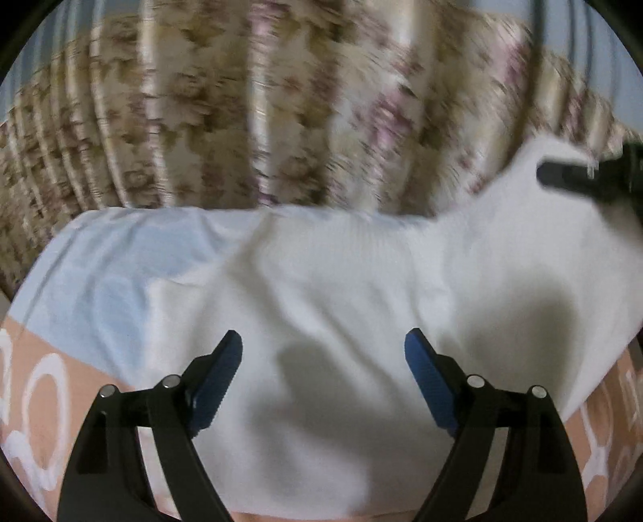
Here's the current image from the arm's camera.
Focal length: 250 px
Operator: Tell me by how much the curtain at pixel x=241, y=100 is farther from the camera than the white garment at pixel x=342, y=289.
A: 73.1 cm
B: 38.0 cm
C: 19.8 cm
D: 10.3 cm
Robot: C
Operator: Tell me by how much the spot at x=441, y=181 is farther from the camera than the spot at x=350, y=250.
A: 23.2 cm
B: 86.2 cm
C: 44.7 cm
Robot: A
Operator: Tell me by how much the spot at x=319, y=110 is farther from the camera than the spot at x=254, y=296.
A: 77.6 cm
B: 22.5 cm
C: 144.2 cm
D: 41.8 cm
Robot: B
Operator: Tell me by how much the spot at x=119, y=261 is farther from the camera than the spot at x=191, y=340.
A: 37.5 cm
B: 4.7 cm
C: 9.4 cm
D: 18.8 cm
Robot: B
Operator: What depth does the camera see the spot at x=151, y=297 at?
A: 10.8 cm
B: 18.8 cm
Robot: B
Operator: In the actual world, the spot at x=119, y=261 is how far from the spot at x=254, y=296?
A: 18.1 cm
B: 10.8 cm
Robot: A
